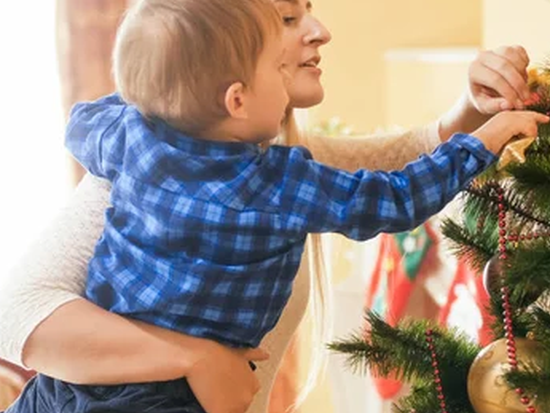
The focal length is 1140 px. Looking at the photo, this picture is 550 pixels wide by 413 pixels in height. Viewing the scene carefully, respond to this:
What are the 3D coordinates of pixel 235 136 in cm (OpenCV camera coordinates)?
(-4, -8, 129)

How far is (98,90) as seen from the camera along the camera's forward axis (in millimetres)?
3550

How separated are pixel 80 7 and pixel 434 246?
56.6 inches

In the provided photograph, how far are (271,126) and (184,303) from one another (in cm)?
23

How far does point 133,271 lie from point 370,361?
30 centimetres

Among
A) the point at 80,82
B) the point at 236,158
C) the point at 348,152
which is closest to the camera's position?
the point at 236,158

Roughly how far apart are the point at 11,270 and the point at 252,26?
50cm

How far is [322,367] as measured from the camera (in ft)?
6.34

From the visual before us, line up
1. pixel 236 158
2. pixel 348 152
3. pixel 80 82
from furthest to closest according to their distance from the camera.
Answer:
1. pixel 80 82
2. pixel 348 152
3. pixel 236 158

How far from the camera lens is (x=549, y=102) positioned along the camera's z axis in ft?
4.14

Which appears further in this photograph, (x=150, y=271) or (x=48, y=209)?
(x=48, y=209)

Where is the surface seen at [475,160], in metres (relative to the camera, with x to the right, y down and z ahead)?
(0.21, -0.05, 1.21)

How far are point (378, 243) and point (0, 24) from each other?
4.85 ft

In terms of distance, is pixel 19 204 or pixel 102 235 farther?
pixel 19 204

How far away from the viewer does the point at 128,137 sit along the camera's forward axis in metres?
1.31

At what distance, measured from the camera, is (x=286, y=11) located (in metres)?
1.59

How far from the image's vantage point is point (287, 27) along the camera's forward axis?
159 cm

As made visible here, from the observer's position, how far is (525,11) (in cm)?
246

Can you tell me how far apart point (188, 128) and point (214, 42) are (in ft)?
0.37

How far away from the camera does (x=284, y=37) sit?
1572 mm

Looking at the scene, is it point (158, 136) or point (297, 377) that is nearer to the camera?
point (158, 136)

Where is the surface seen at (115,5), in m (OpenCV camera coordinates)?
(-0.50, -0.63, 3.57)

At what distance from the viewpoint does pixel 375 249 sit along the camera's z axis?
3033 mm
